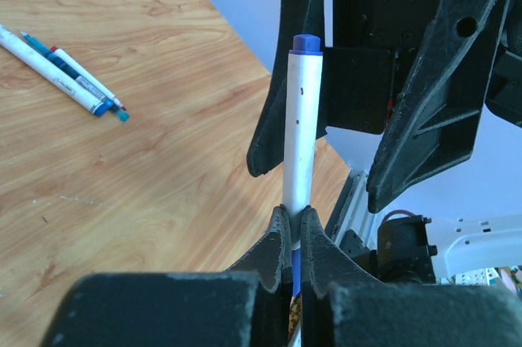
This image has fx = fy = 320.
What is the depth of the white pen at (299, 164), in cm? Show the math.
Physical span ≈ 1.2 cm
Endpoints: (283, 163), (313, 165)
Span in the image = √((313 − 283)² + (165 − 163)²) = 30 px
Depth = focal length × physical span / span in the image = 320 × 1.2 / 30 = 12.8 cm
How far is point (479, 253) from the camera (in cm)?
36.1
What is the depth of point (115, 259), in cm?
27.3
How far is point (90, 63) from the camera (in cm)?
34.9
